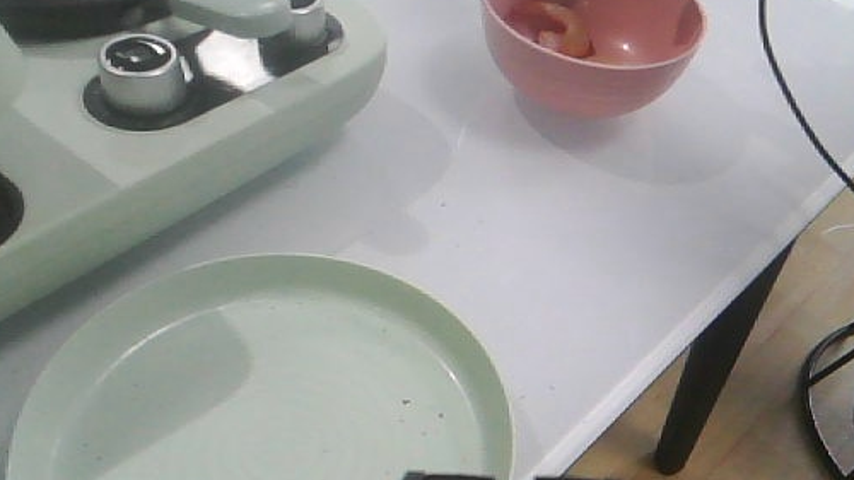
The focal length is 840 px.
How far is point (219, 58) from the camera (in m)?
0.399
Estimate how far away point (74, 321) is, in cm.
36.6
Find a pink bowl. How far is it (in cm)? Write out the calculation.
Location: (644, 21)
Edges: (489, 46), (696, 46)
Apparent size = 696 - 489 = 207 px
True size ≈ 12.3 cm
Distance from the camera = focal length * true size / apparent size = 840 * 12.3 / 207 = 49.9 cm
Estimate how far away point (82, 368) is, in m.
0.336
